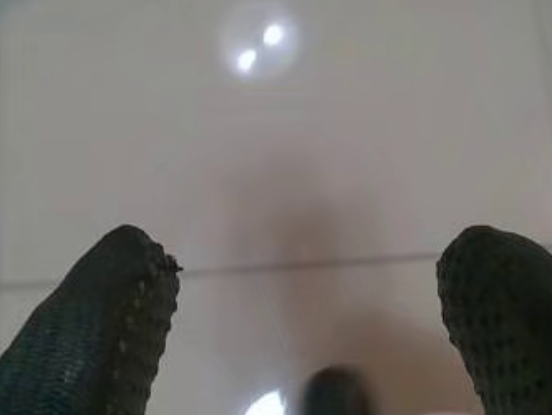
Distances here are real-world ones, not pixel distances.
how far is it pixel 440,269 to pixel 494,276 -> About 26 mm
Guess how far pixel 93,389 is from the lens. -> About 66 mm
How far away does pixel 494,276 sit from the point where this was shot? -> About 85 mm
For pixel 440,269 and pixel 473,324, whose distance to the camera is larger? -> Pixel 440,269
